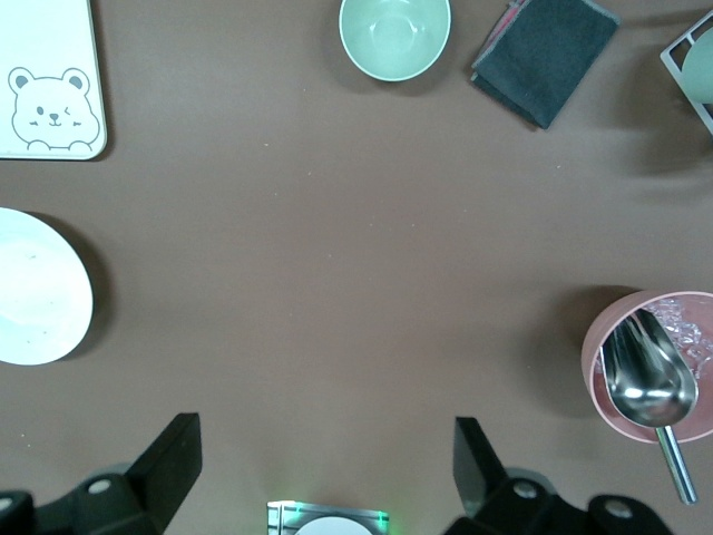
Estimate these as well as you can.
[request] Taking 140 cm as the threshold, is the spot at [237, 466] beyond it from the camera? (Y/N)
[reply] N
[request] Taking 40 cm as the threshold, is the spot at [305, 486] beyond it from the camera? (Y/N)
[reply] Y
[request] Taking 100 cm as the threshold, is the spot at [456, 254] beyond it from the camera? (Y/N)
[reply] N
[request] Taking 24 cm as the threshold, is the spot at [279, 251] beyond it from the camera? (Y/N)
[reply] Y
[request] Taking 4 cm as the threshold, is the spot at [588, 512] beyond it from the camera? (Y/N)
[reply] Y
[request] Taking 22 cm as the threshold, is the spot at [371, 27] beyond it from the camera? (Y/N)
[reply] Y
